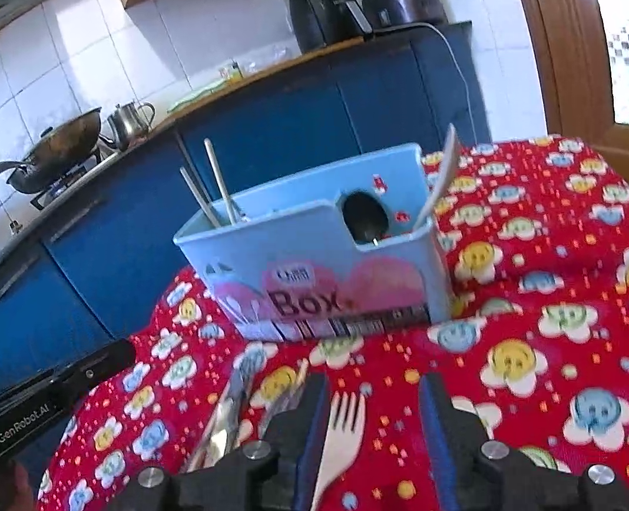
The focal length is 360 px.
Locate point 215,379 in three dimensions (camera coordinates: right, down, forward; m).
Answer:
(-0.086, 0.101, 0.283)

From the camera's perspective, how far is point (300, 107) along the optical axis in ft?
2.98

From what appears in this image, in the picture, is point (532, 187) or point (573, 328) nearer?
point (573, 328)

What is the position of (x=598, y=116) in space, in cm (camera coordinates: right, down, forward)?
(104.7, -57.7, 99.3)

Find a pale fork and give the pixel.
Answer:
[338,428]

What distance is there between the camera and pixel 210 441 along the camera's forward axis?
22.5 cm

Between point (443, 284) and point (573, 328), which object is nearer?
point (573, 328)

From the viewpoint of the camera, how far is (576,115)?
3.500 feet

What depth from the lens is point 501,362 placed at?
0.18 metres

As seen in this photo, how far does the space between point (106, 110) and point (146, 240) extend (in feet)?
2.11

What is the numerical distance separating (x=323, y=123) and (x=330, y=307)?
814 millimetres

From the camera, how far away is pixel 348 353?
24.7cm

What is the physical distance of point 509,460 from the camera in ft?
0.20

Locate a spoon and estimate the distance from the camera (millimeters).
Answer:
[442, 177], 198 millimeters

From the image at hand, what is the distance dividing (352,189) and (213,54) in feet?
4.11

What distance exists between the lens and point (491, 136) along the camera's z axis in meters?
1.46

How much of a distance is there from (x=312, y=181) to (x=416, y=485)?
214mm

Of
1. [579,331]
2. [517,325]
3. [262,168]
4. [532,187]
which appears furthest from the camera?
[262,168]

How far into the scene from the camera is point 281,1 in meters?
1.27

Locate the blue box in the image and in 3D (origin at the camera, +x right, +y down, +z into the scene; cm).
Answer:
(324, 265), at (0.7, 0.6, 23.0)
